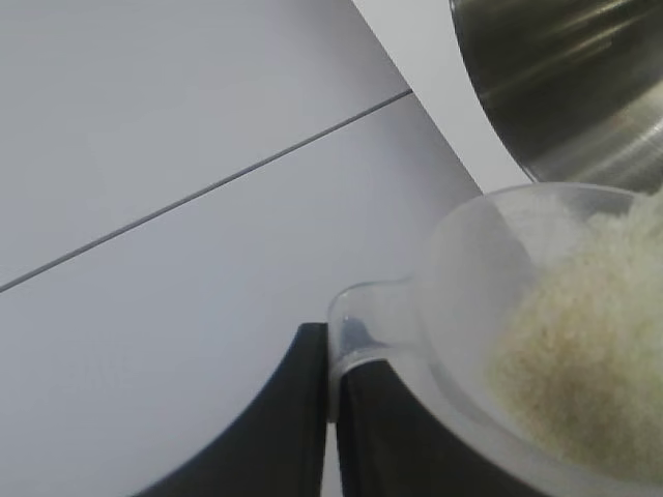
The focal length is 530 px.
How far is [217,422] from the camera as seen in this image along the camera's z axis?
0.46m

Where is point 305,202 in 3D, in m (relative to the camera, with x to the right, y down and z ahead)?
(-0.033, -0.033, 0.538)

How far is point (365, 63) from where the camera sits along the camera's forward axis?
23.55 inches

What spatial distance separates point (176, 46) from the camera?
0.57 m

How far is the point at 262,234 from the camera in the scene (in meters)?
0.52

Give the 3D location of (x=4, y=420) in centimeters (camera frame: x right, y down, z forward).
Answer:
(-27.0, 15.1, 43.8)

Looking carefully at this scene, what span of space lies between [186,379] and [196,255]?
0.11m

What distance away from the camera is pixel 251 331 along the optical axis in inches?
19.44

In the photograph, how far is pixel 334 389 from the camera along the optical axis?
0.11 metres

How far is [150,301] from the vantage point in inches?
19.11

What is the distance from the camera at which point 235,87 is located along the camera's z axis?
56.6 cm

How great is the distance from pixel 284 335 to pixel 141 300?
133mm

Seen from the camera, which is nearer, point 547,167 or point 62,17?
point 547,167

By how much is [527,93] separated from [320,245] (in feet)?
0.94

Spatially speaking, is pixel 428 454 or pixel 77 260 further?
pixel 77 260

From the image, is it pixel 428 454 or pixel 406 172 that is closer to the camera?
pixel 428 454

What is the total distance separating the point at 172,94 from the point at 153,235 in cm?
15.2

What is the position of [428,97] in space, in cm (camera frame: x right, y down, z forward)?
(7.9, -12.0, 47.0)

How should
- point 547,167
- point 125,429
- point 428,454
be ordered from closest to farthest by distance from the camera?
point 428,454 → point 547,167 → point 125,429

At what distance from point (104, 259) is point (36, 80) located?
0.661 ft

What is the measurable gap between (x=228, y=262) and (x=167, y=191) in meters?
0.09

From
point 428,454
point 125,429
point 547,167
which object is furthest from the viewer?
point 125,429

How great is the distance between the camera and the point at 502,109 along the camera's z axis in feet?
0.90
